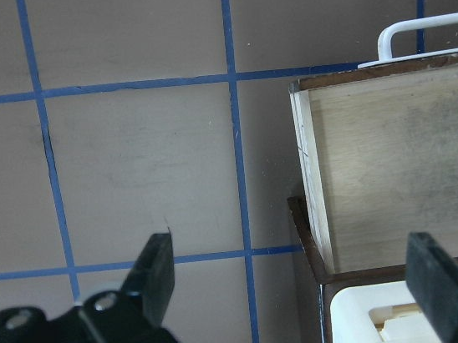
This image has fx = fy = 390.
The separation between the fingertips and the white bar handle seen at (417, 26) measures 25.6 centimetres.
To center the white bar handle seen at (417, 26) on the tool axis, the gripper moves 11.8 centimetres right and 9.9 centimetres up.
